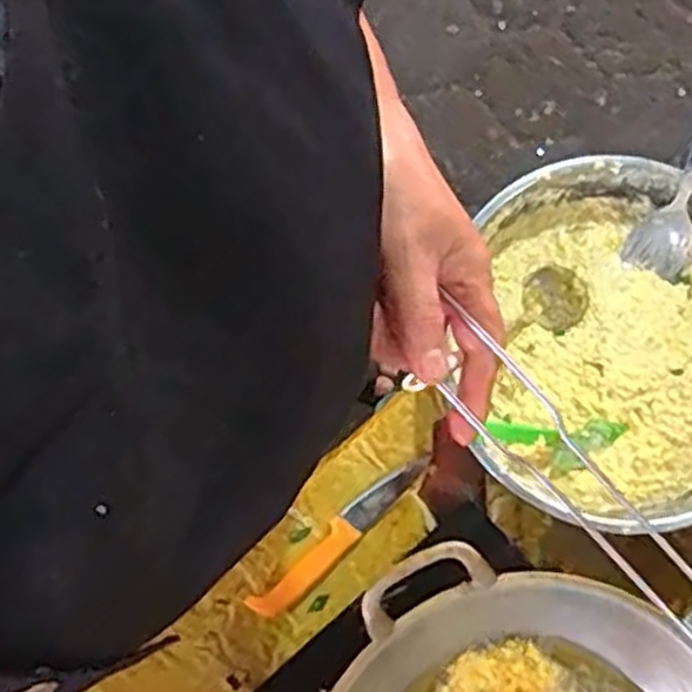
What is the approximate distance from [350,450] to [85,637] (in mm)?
706

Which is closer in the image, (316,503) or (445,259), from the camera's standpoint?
(445,259)

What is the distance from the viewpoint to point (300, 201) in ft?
0.893

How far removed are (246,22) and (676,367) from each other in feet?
2.551

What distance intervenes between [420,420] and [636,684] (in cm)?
35.0

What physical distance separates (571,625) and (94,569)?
1.940 feet

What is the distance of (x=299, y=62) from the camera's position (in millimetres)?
258

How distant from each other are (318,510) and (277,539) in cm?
5.2

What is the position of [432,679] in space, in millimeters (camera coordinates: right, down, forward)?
(81, 290, 782)

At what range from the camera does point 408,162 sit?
1.194 ft

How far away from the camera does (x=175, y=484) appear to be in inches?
11.09

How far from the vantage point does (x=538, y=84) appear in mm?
1389

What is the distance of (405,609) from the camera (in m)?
0.735

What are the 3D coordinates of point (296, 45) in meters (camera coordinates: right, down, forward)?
(-0.014, -0.092, 0.256)

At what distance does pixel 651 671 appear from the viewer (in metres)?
0.736

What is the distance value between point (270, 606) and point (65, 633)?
70.9 cm

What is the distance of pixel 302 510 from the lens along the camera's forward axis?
968 millimetres

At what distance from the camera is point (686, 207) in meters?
0.872

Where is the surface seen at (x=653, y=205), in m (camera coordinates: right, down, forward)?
(0.355, -0.162, 0.931)
